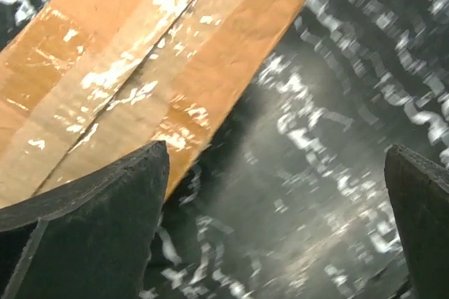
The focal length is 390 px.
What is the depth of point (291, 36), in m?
0.501
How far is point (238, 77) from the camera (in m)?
0.275
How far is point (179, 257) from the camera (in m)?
0.423
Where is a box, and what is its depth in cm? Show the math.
Position in the image: (124, 70)
Edges: (24, 29), (180, 179)
Size in pixels = √((180 − 24)² + (179 − 29)²) = 216 px
Real size ≈ 13.3 cm
Depth = focal length × real size ÷ size in pixels = 390 × 13.3 ÷ 216 = 24.0 cm
